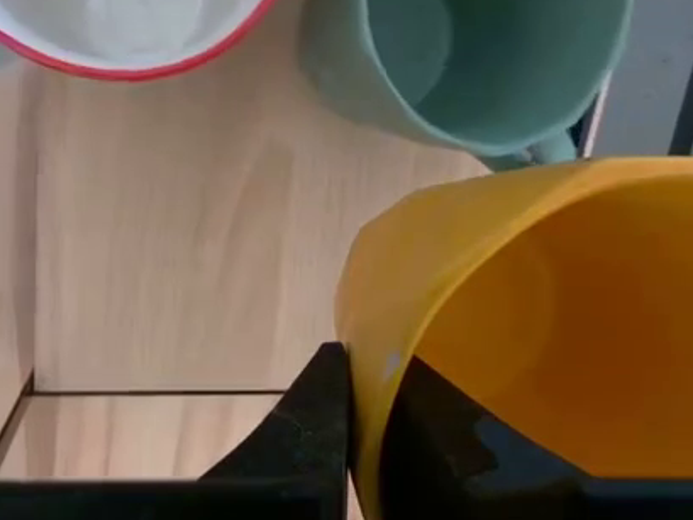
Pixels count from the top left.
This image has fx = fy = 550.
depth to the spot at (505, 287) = 14.7 cm.
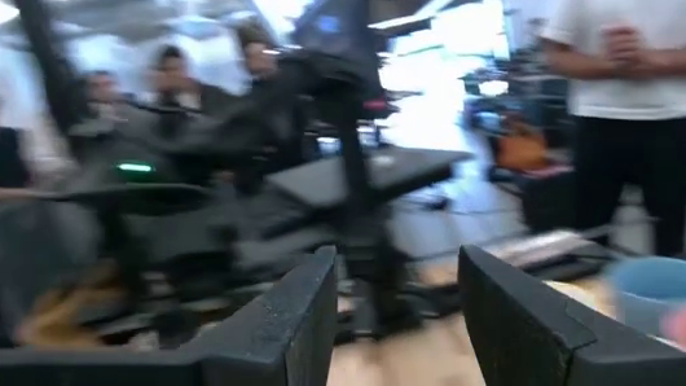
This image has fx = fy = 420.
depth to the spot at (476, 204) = 354.4 cm.
